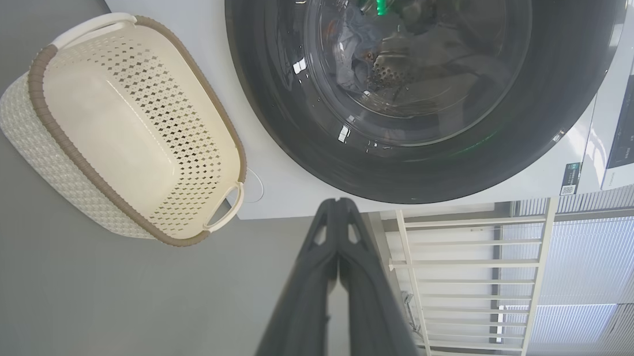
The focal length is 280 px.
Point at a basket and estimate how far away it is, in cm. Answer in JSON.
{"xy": [116, 124], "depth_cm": 43.8}
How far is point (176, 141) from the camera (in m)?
0.51
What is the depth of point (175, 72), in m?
0.44
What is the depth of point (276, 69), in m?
0.39
